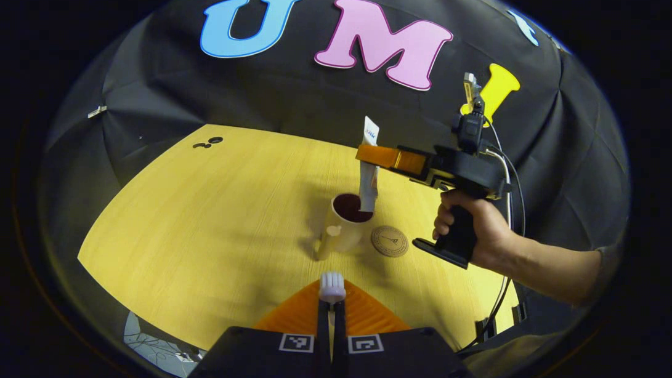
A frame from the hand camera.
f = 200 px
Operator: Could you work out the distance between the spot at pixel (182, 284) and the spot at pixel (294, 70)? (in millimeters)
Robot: I get 654 mm.
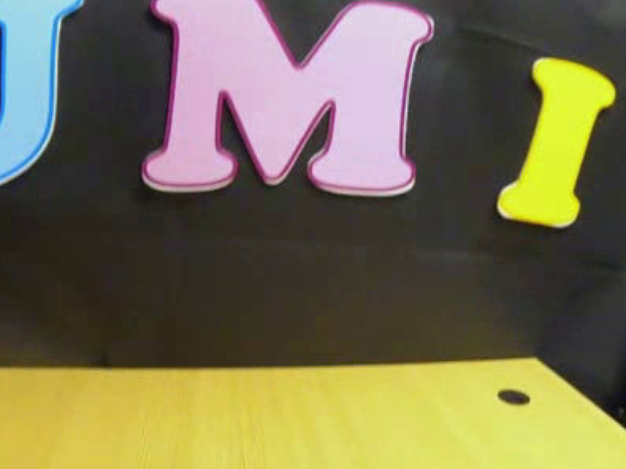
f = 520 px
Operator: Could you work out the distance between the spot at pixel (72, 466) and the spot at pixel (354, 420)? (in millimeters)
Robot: I get 367 mm.
